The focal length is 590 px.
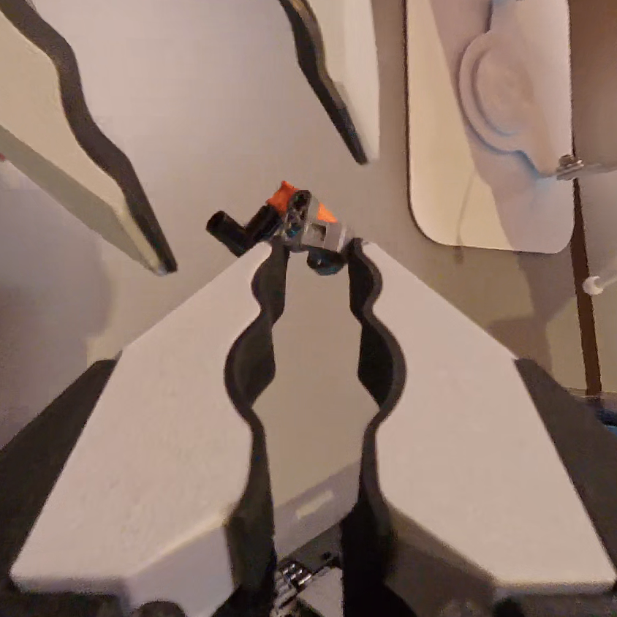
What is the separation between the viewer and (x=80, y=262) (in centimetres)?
28.3

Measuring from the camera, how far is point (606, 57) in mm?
503

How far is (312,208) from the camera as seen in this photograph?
0.463ft

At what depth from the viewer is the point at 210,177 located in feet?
1.04

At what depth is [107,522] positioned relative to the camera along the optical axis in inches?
2.74

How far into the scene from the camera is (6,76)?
0.10m
